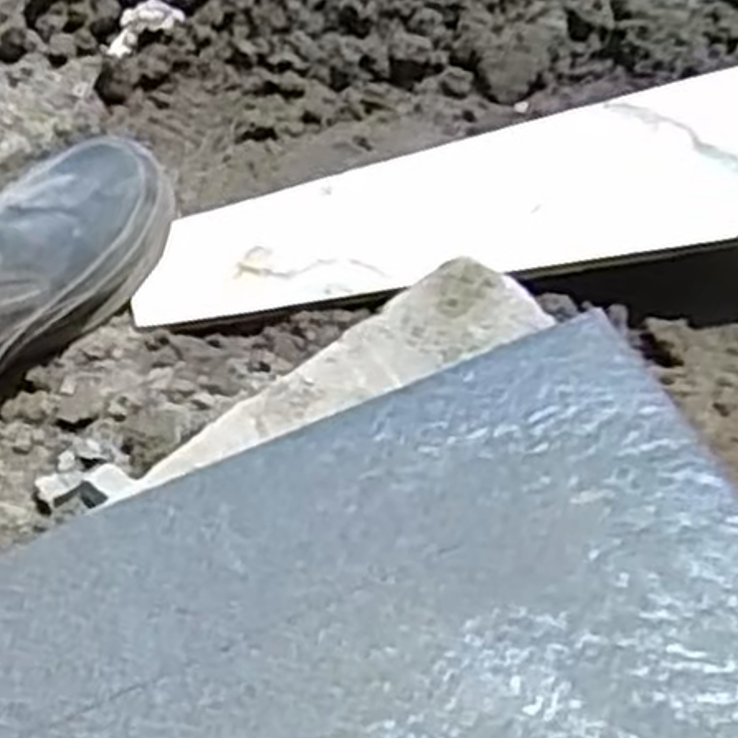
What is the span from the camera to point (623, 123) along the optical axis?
73.3 cm

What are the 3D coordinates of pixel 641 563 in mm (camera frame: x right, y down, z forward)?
(113, 81, 503)

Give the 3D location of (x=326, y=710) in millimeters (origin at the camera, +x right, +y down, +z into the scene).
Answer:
(-17, 133, 460)

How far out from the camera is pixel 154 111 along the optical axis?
784 mm

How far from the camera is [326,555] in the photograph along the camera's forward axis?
0.502 m

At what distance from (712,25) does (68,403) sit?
1.659ft

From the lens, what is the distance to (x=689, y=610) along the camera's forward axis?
49.0cm

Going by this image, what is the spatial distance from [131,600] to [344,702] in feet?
0.321

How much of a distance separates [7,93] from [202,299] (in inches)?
9.60

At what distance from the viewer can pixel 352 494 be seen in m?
0.519

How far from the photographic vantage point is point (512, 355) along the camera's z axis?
1.862 ft

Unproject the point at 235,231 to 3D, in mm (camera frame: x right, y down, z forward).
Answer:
(-80, -81, 712)

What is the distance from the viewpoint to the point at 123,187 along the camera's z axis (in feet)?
2.210

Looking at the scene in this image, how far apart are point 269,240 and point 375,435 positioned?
0.207 metres

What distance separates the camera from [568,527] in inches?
20.15

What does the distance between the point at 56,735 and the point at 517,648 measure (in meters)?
0.185

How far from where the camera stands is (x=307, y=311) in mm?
667

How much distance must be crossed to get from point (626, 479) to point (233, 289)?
265 mm

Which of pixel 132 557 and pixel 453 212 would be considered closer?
pixel 132 557
